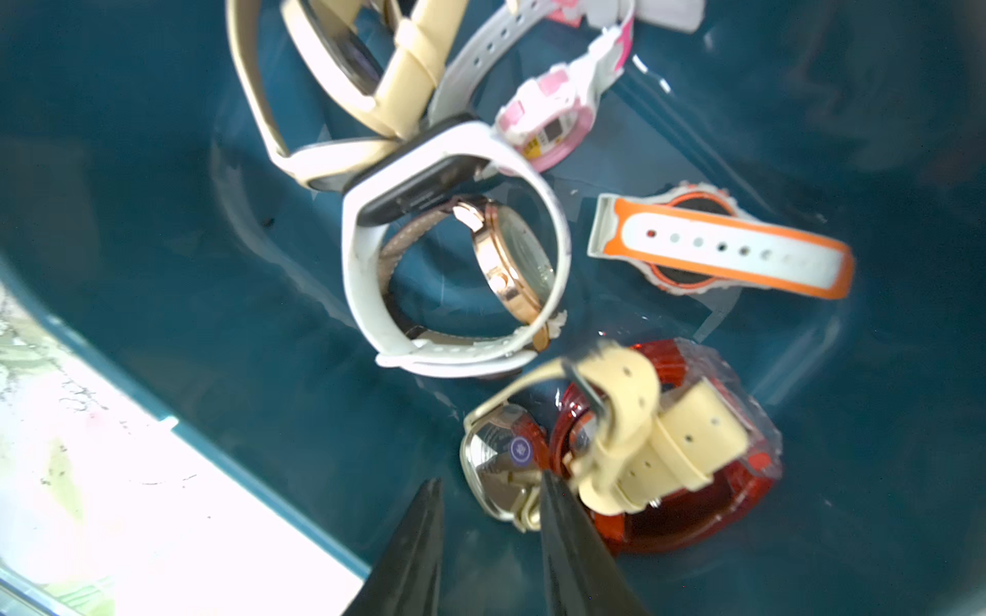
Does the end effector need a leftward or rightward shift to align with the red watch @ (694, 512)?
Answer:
right
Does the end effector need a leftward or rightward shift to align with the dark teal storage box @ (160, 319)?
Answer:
left
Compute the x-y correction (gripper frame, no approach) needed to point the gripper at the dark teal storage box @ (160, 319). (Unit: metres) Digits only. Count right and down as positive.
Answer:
(-0.096, -0.039)
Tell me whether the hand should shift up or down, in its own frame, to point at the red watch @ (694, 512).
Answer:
down
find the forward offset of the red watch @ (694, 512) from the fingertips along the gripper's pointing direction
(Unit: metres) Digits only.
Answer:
0.017
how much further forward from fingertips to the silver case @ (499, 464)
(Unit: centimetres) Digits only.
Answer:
2.4
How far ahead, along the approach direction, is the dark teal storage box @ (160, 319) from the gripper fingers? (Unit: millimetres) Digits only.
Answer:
24
